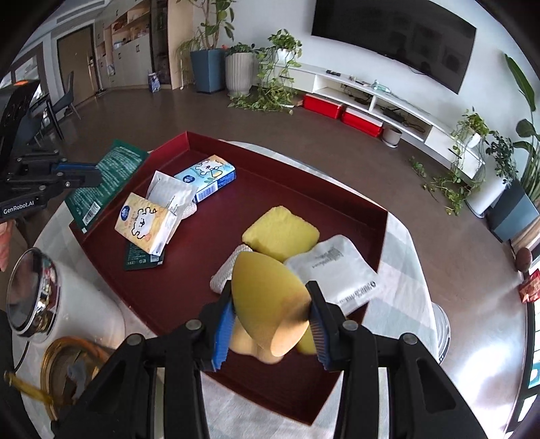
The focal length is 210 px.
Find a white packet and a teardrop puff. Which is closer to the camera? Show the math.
White packet: at (170, 192), depth ≈ 22.4 cm
Teardrop puff: at (266, 297), depth ≈ 8.8 cm
Depths: 8.8 < 22.4
Answer: teardrop puff
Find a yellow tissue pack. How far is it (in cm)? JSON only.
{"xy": [143, 222], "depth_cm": 19.2}
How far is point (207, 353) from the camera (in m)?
0.07
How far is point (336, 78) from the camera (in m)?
1.16
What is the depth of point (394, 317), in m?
0.19
